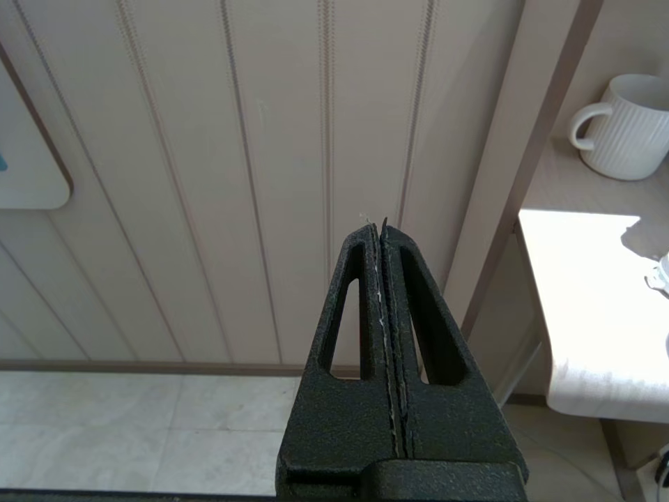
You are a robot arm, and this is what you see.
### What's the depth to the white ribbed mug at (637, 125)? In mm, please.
About 491 mm.

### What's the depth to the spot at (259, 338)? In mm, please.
About 1021 mm.

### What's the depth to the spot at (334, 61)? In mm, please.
About 573 mm.

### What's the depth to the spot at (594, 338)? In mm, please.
About 392 mm.

